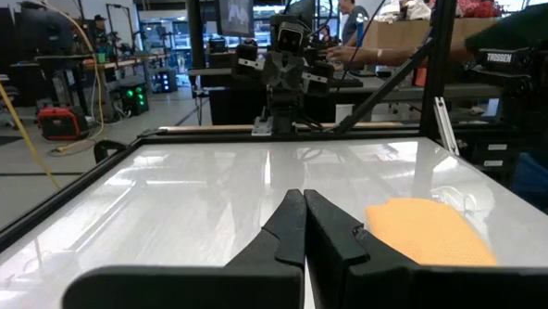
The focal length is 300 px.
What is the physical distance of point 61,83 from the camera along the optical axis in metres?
3.584

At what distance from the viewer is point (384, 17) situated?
171.0cm

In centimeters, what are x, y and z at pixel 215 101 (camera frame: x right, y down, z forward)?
(-30.1, -27.0, 154.3)

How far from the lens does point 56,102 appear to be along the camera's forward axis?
370.8 cm

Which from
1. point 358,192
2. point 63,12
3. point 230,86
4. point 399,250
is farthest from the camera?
point 63,12

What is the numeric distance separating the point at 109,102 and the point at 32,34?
1.065m

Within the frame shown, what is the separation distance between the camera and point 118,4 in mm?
4357

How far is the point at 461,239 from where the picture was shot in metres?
0.310

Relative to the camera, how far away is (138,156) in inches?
28.39

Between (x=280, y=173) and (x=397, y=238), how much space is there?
300 mm

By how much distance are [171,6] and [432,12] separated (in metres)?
4.802

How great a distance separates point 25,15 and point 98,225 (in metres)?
4.245

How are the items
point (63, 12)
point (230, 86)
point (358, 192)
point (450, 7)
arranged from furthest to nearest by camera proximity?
point (63, 12) > point (230, 86) > point (450, 7) > point (358, 192)

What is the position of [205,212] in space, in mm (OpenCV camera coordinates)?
(-108, 90, 469)

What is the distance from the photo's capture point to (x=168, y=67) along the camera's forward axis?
476.3 cm

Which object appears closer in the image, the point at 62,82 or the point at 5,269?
the point at 5,269

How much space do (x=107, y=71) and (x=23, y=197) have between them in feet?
7.154

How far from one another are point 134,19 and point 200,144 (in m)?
4.685

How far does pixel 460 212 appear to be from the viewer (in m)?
0.435

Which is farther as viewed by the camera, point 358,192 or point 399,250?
point 358,192

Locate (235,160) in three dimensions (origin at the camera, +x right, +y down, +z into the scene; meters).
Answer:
(-0.085, 0.015, 0.664)

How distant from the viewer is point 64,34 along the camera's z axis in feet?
11.605

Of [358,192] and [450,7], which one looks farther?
[450,7]
